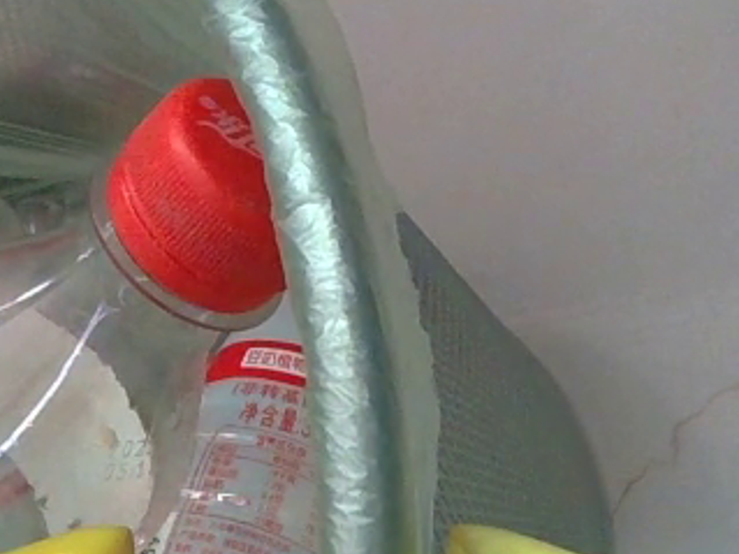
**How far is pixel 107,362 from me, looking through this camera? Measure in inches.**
5.2 inches

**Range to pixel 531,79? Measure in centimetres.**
38.8 centimetres

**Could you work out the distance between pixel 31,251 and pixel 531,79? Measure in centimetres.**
29.2 centimetres

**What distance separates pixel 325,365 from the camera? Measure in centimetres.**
8.4 centimetres

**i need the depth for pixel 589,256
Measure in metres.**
0.362 metres

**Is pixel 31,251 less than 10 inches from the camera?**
Yes

